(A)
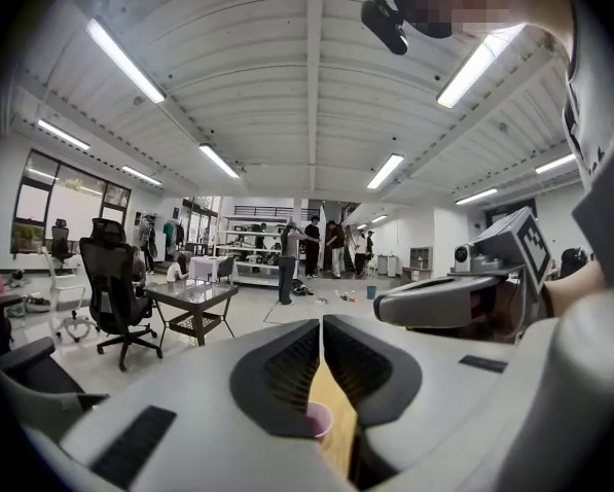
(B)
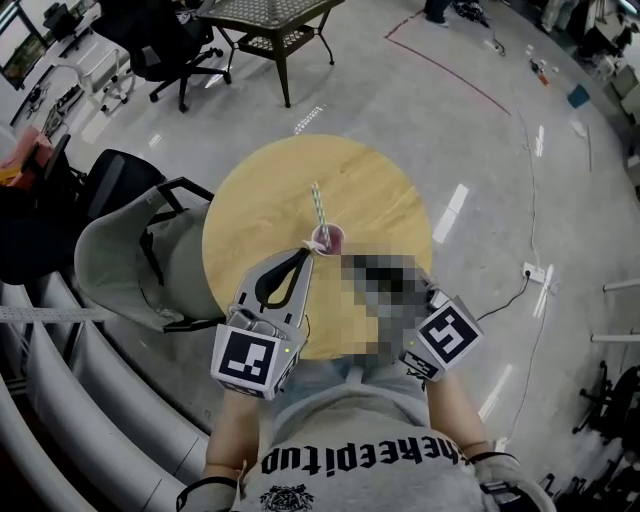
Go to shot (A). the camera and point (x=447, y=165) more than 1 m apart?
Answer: yes
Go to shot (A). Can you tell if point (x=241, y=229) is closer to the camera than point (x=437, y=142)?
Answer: no
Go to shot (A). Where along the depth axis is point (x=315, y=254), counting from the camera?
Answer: Point (x=315, y=254) sits about 4.06 m away.
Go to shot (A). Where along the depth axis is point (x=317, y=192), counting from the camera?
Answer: Around 4.03 m.
